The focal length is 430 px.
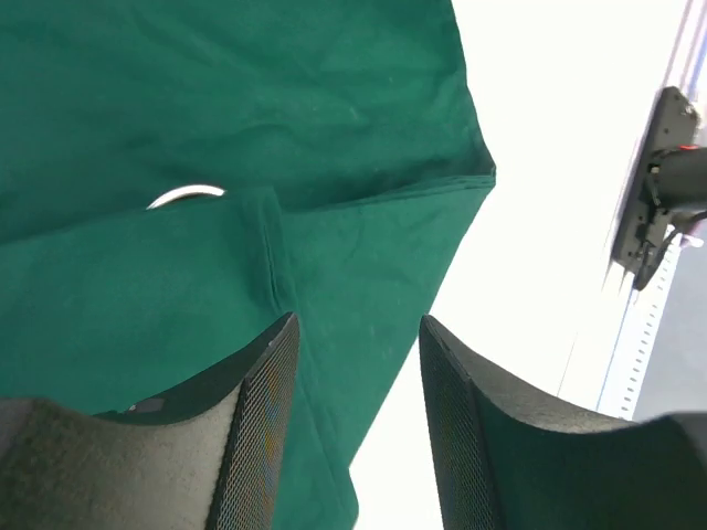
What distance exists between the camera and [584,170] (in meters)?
0.408

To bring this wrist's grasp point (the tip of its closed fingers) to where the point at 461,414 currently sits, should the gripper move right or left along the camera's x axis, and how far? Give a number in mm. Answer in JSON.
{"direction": "right", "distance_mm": 22}

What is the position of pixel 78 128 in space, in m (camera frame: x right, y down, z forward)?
(-0.143, -0.071, 0.216)

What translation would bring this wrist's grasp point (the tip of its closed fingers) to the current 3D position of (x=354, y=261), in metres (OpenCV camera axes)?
(-0.003, -0.025, 0.122)

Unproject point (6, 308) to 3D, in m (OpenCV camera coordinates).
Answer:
(-0.174, 0.020, 0.208)

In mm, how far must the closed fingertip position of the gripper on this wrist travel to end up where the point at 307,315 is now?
120

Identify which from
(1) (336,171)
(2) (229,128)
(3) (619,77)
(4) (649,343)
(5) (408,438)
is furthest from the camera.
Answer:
(4) (649,343)

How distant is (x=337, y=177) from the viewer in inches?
11.24

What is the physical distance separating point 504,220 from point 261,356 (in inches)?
11.92

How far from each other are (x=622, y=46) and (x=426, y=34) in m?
0.245

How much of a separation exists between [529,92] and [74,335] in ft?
1.226

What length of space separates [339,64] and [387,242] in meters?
0.120

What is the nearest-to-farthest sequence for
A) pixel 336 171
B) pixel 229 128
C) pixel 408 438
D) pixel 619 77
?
pixel 229 128 < pixel 336 171 < pixel 408 438 < pixel 619 77

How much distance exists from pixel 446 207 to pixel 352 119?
8.5 centimetres

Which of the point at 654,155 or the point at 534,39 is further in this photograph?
the point at 654,155

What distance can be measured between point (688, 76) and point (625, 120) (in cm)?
13.2

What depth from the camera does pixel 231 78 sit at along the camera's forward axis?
0.248 metres

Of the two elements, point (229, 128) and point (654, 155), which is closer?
point (229, 128)

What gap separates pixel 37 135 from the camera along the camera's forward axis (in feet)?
0.683

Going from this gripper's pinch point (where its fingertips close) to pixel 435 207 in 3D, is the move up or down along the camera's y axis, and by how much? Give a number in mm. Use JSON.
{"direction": "up", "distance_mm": 60}

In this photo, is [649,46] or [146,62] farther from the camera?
[649,46]

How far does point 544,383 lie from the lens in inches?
15.98

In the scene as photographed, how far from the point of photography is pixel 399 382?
1.059 feet

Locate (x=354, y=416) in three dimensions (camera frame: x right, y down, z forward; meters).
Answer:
(-0.004, 0.095, 0.275)

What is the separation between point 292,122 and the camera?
0.268 meters

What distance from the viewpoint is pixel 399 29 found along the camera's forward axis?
11.69 inches

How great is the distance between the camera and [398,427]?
326 mm
